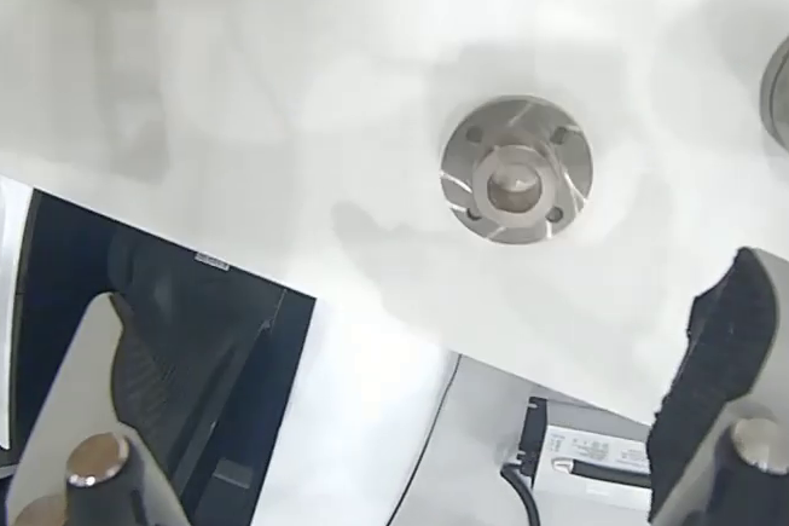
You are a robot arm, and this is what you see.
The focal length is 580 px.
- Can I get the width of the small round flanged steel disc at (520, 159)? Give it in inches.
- 2.2 inches
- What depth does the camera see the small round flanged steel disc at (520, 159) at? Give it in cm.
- 20.8 centimeters
